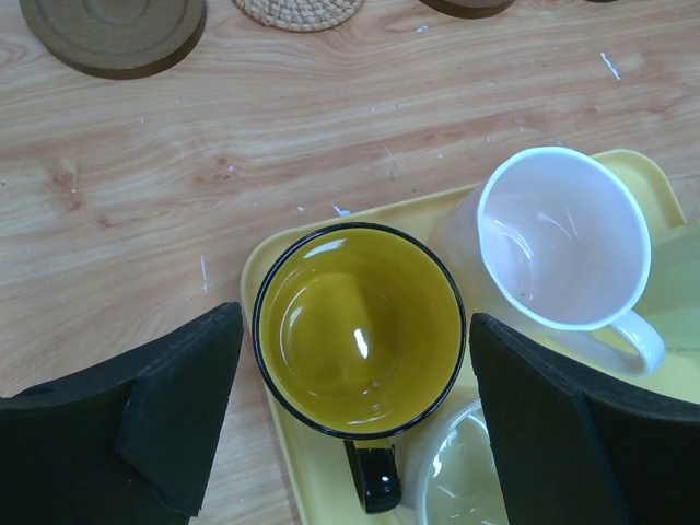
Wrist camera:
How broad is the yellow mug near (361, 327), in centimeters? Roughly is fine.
~8cm

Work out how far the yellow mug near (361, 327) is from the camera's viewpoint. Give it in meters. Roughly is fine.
~0.25m

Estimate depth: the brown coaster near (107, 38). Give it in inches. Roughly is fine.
~10in

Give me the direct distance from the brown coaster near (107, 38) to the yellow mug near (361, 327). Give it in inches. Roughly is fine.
~9in

